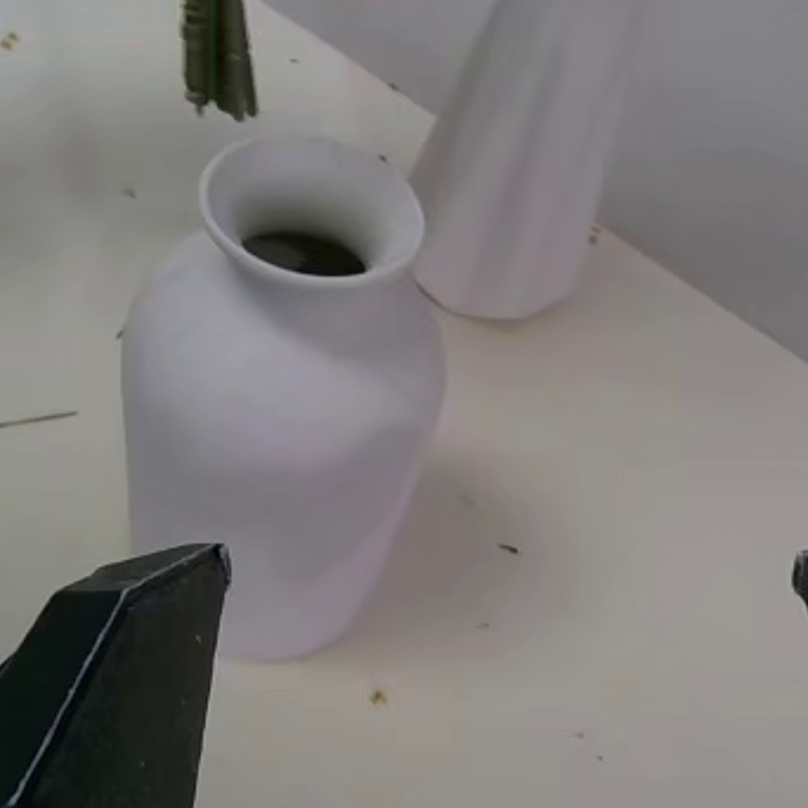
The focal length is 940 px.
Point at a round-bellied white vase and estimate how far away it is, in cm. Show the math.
Pixel: (287, 421)
Opposite edges: (124, 396), (442, 396)
Apparent size = 442 − 124 = 318 px
Actual size ≈ 7.4 cm
Depth = focal length × actual size / apparent size = 940 × 7.4 / 318 = 21.9 cm
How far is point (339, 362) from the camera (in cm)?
20.8
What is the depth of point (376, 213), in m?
0.21
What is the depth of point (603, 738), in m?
0.28
